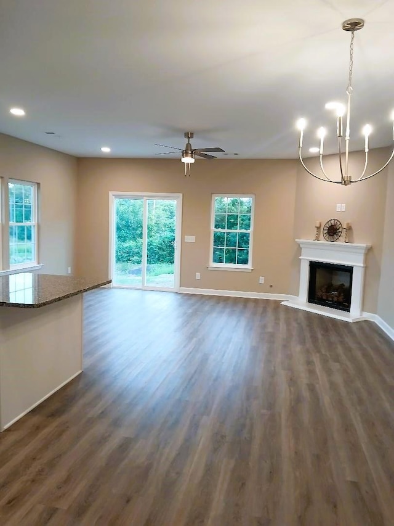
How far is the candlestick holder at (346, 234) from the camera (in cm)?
654.7
